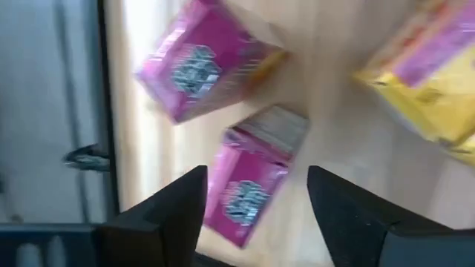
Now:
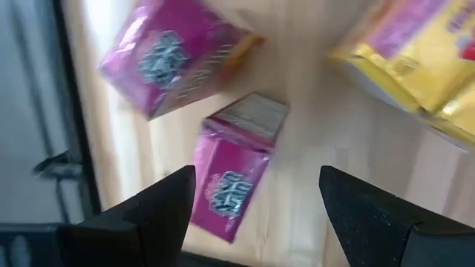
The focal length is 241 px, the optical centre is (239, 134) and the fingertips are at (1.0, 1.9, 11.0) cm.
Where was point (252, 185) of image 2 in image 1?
[267, 196]
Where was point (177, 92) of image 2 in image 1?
[203, 100]
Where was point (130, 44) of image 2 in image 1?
[166, 54]
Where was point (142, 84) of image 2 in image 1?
[172, 92]
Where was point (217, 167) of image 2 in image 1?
[236, 176]
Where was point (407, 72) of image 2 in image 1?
[431, 102]
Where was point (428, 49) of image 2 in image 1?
[453, 82]
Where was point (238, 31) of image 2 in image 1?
[267, 48]
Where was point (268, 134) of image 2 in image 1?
[287, 148]
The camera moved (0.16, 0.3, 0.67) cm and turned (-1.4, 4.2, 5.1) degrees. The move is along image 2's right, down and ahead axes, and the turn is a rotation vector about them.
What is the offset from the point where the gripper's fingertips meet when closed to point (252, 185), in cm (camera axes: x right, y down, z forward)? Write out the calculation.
Same point in image 1: (267, 196)
Lens distortion: small
Corrected for the turn = (267, 196) rotated by (1.4, -4.2, -5.1) degrees = (254, 187)
Parallax in x = 254 - 252 = 2 px, too small to triangulate
Depth by eye ≈ 13.4 cm
Right of the camera = (x - centre x) · depth / focal length = (252 - 239) · 13.4 / 241 = 0.7 cm
Down from the camera = (y - centre y) · depth / focal length = (185 - 134) · 13.4 / 241 = 2.8 cm
From the fingertips = (right, down, depth) - fingertips = (0.7, 2.8, 13.4) - (1.0, 1.9, 11.0) = (-0.3, 0.9, 2.4) cm
Would the fingertips close on that exact spot? no
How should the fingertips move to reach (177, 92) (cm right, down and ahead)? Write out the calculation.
Same point in image 1: (203, 100)
Lens distortion: small
Corrected for the turn = (203, 100) rotated by (1.4, -4.2, -5.1) degrees = (181, 98)
Parallax in y = 98 - 92 = 6 px, too small to triangulate
Depth by eye ≈ 14.2 cm
Right of the camera = (x - centre x) · depth / focal length = (177 - 239) · 14.2 / 241 = -3.7 cm
Down from the camera = (y - centre y) · depth / focal length = (92 - 134) · 14.2 / 241 = -2.5 cm
From the fingertips = (right, down, depth) - fingertips = (-3.7, -2.5, 14.2) - (1.0, 1.9, 11.0) = (-4.7, -4.4, 3.2) cm
Would the fingertips close on that exact spot? no
